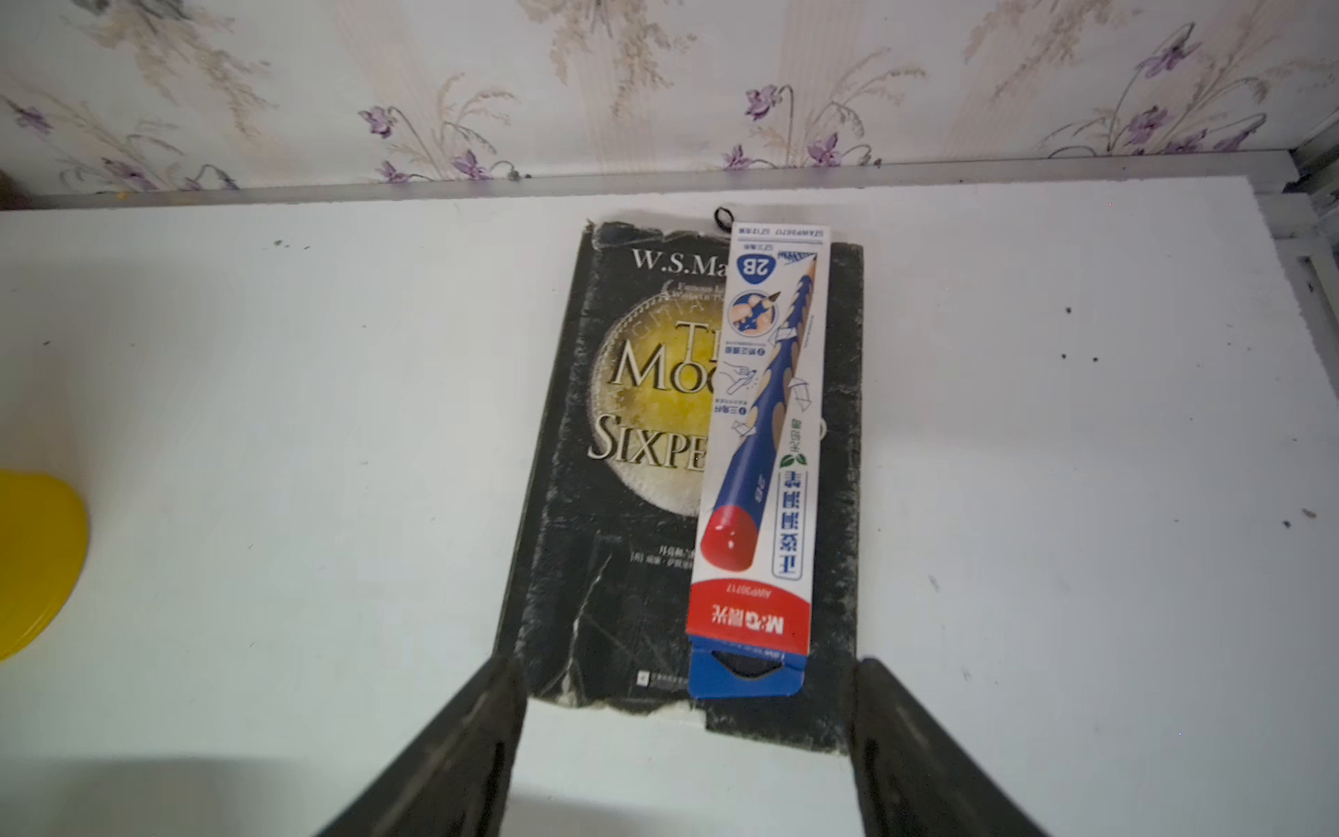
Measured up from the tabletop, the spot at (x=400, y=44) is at 5.3 cm.
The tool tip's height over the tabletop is 12.9 cm.
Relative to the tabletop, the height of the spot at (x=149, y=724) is 0.0 cm.
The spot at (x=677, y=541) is 1.9 cm above the tabletop.
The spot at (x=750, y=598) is 3.7 cm above the tabletop.
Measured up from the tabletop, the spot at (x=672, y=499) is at 1.8 cm.
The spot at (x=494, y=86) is 3.2 cm above the tabletop.
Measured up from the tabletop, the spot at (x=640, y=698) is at 1.9 cm.
